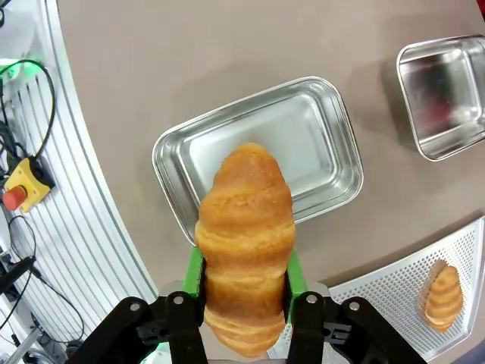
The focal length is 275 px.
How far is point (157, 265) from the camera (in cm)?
33.4
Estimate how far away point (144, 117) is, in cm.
28.8
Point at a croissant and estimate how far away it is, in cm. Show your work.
Pixel: (244, 228)
Endpoints: (200, 250), (291, 250)
Size in the image = 291 - 200 = 91 px
Real size ≈ 4.1 cm
Distance = focal length * real size / size in the image = 275 * 4.1 / 91 = 12.4 cm
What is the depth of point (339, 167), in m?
0.289
